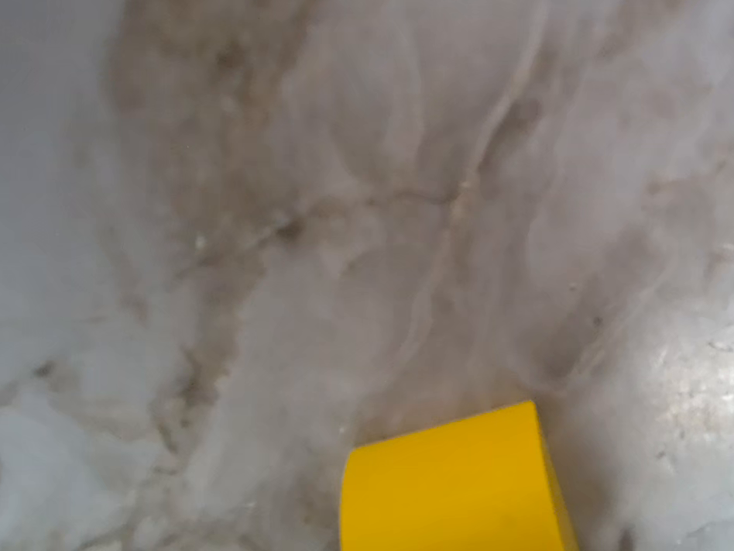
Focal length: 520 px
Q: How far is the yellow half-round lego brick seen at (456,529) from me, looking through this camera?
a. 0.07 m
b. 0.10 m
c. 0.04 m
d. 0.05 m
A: a. 0.07 m
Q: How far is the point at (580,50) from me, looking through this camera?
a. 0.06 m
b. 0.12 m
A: a. 0.06 m
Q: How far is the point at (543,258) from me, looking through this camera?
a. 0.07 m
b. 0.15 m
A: a. 0.07 m
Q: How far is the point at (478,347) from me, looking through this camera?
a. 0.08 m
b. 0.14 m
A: a. 0.08 m
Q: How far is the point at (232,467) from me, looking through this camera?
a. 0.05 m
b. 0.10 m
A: b. 0.10 m
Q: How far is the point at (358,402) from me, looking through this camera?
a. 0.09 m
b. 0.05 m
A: a. 0.09 m
